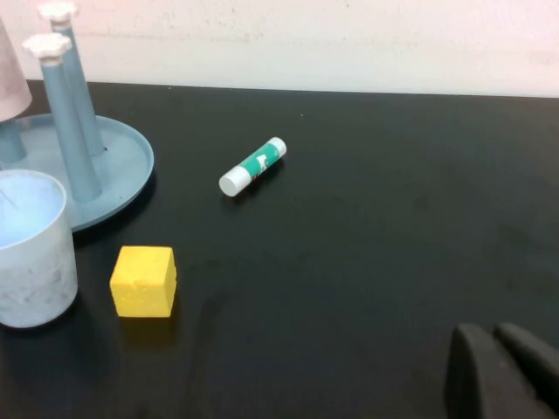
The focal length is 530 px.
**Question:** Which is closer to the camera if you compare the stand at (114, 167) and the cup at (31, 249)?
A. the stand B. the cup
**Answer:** B

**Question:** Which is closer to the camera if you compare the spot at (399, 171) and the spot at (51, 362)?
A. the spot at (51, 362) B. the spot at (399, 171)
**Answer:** A

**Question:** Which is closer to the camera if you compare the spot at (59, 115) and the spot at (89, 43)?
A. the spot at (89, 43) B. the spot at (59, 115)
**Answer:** B

